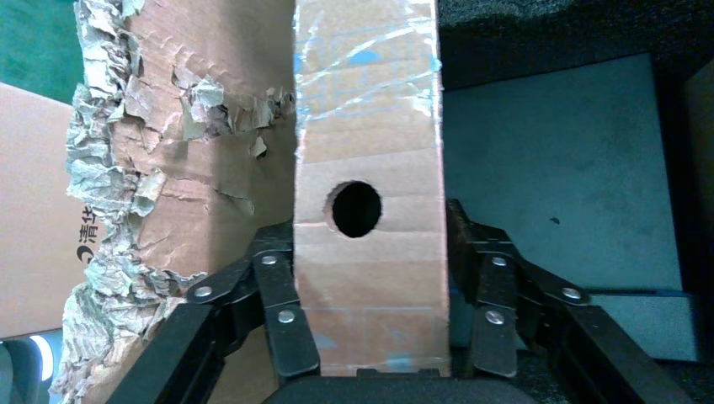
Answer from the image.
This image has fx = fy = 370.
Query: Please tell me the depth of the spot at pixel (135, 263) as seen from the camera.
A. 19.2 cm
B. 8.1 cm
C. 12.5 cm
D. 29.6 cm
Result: C. 12.5 cm
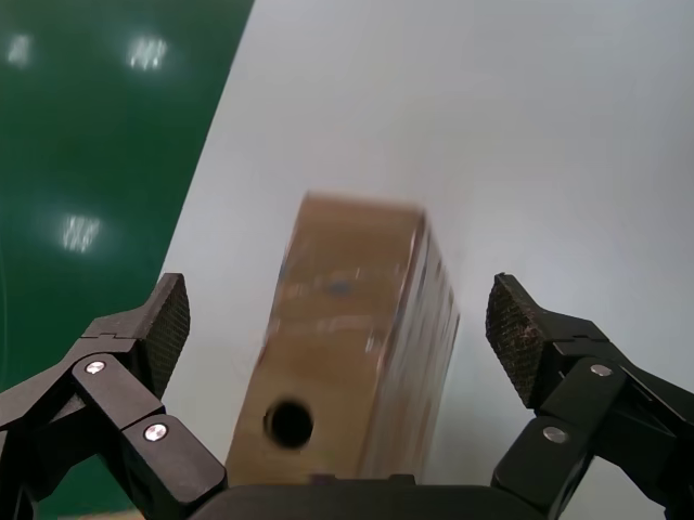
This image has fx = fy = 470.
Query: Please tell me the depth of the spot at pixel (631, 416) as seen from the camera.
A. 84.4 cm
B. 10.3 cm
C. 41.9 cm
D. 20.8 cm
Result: B. 10.3 cm
